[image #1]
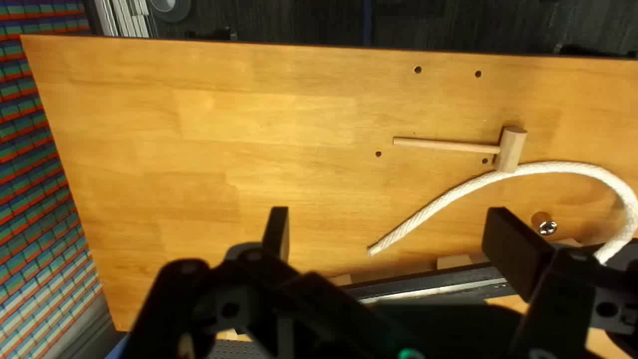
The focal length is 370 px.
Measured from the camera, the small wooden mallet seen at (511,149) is 51.6 centimeters away.
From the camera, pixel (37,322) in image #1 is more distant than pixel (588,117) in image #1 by 40.6 centimeters.
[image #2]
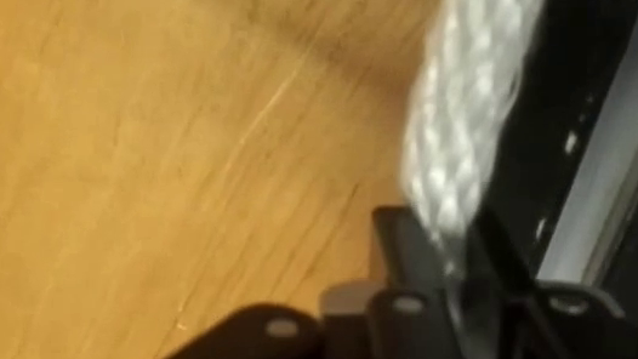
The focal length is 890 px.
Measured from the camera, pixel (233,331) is 11.9 centimeters away.
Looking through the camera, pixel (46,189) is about 28.9 centimeters away.
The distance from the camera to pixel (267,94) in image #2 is 25.7 centimeters.
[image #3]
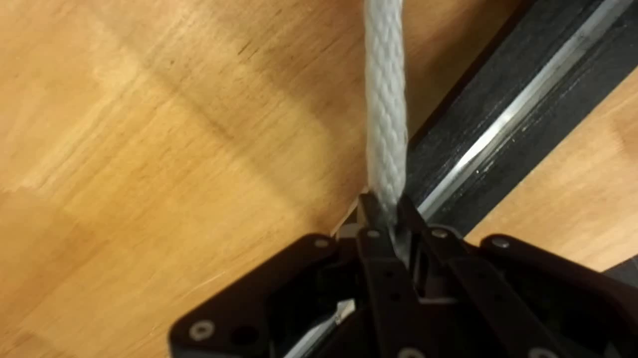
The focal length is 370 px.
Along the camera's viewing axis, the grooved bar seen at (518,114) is 20.8 centimeters out.
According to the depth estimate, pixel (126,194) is 28.7 centimeters from the camera.
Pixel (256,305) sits 9.1 centimeters from the camera.
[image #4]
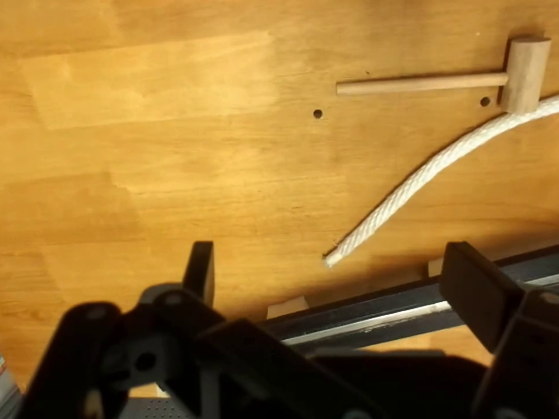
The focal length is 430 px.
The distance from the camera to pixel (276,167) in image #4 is 47.8 centimeters.
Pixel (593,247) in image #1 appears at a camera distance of 59.3 centimeters.
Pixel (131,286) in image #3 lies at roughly 33.2 centimeters from the camera.
